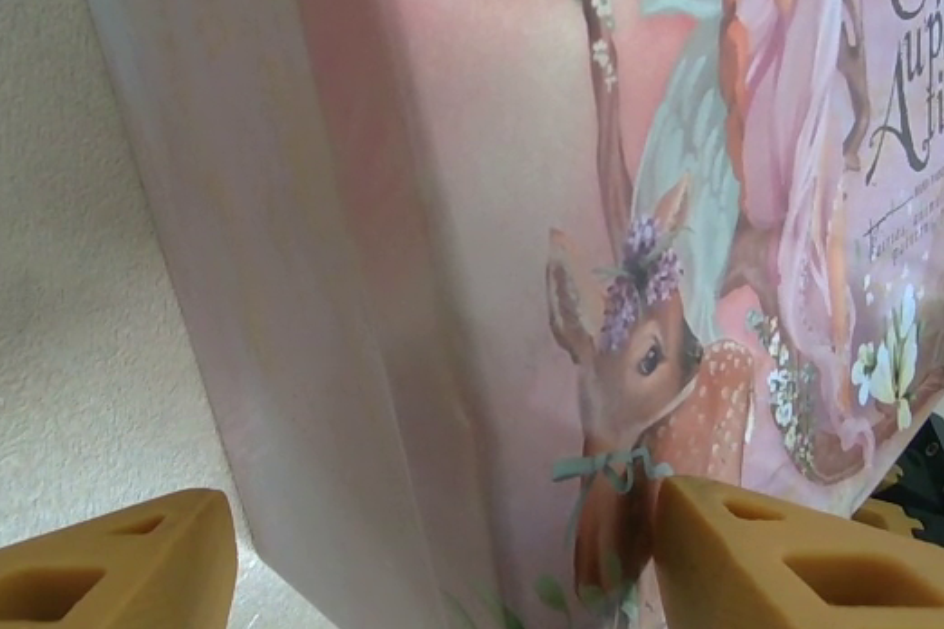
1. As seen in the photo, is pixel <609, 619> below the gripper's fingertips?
yes
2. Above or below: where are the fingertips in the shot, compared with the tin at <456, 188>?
below
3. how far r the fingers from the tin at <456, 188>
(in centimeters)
~5.0 centimeters
